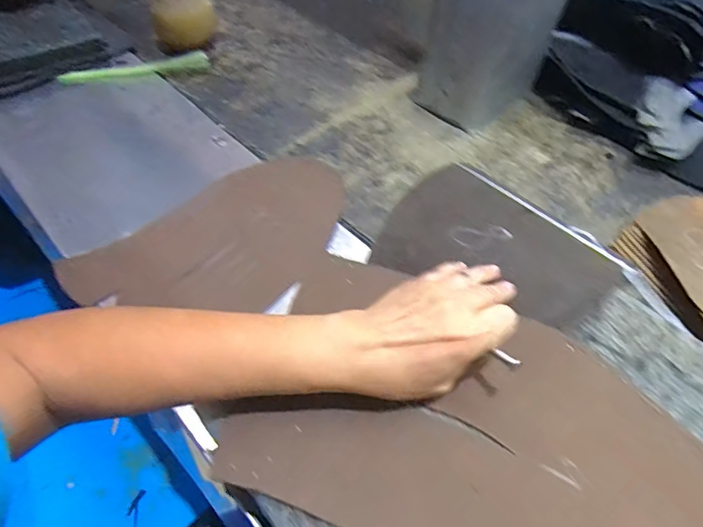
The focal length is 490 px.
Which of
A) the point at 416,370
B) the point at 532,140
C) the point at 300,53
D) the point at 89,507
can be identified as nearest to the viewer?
the point at 416,370

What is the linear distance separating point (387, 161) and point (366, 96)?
0.14m

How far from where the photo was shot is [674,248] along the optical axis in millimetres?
496

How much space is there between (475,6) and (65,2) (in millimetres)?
629

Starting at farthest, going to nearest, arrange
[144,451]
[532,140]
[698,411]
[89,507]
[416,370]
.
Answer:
1. [144,451]
2. [89,507]
3. [532,140]
4. [698,411]
5. [416,370]

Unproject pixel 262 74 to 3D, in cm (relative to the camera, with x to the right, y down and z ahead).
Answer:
(-13.6, -28.8, 74.5)

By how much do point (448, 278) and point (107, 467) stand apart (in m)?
1.06

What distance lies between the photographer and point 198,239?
0.50 m

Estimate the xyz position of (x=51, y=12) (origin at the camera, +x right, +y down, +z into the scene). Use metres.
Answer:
(-0.450, -0.376, 0.722)

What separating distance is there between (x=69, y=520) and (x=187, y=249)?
842 mm

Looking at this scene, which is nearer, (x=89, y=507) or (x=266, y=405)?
(x=266, y=405)

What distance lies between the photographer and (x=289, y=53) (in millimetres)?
779

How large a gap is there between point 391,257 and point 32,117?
72.1cm

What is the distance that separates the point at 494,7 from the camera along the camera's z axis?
0.55m

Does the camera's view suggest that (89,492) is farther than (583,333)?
Yes

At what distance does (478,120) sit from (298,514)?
1.795 feet

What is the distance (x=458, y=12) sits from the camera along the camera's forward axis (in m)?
0.57

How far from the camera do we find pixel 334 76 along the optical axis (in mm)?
755

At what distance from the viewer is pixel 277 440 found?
0.31 meters

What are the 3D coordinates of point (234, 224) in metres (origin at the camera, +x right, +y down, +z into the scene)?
(-0.124, -0.041, 0.519)

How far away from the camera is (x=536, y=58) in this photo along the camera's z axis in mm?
671

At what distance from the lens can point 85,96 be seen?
2.503 feet

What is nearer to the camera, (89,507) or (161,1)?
(161,1)
